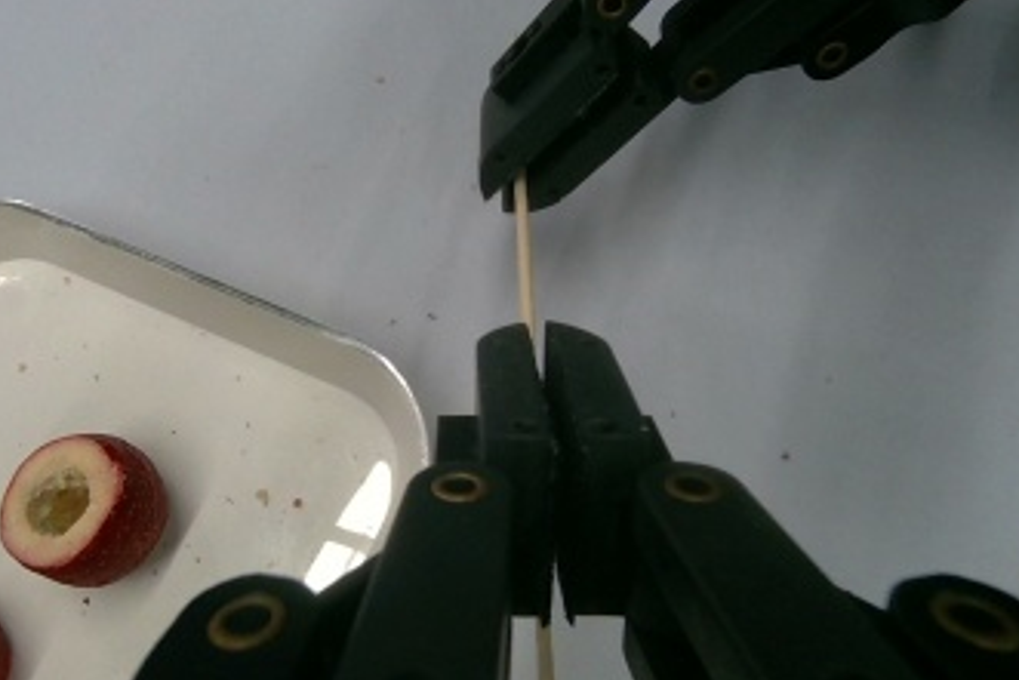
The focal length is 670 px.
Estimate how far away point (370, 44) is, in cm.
20.1
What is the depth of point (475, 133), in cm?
18.7
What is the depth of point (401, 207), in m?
0.180
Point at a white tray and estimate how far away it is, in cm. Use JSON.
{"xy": [13, 333], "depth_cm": 16.9}
